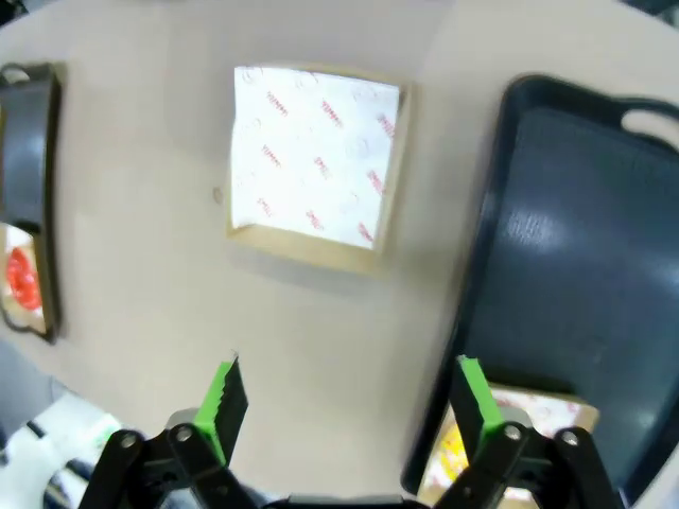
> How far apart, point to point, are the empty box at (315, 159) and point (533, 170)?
The 3D distance between the empty box at (315, 159) and point (533, 170) comes to 17.0 centimeters.
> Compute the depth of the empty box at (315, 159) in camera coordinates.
The depth of the empty box at (315, 159) is 30.0 centimeters.
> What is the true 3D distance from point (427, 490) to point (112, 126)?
The real-world distance between point (427, 490) and point (112, 126) is approximately 49.3 centimeters.
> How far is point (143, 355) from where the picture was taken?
The distance between the lens and point (143, 355) is 41.3 centimeters.
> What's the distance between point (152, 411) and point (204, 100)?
The distance separating point (152, 411) and point (204, 100) is roughly 38.7 centimeters.
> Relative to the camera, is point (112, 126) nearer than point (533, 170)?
no
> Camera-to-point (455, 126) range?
The estimated depth of point (455, 126) from the camera is 26.9 centimeters.
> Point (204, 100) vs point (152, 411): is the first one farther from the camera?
no
